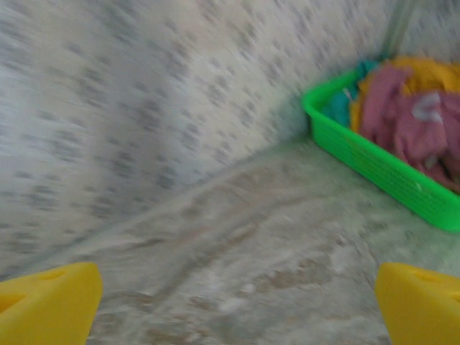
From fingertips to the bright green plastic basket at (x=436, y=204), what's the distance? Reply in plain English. Straight-line range from the fingertips to the bright green plastic basket: 42.5 cm.
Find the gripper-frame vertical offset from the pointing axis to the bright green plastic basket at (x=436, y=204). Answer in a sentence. The TCP, moving up or down in the gripper's frame to center on the bright green plastic basket at (x=436, y=204), needs to go 14.2 cm down.
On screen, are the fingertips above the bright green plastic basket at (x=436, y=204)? No.
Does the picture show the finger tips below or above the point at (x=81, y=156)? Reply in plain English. In the picture, the finger tips are below the point at (x=81, y=156).
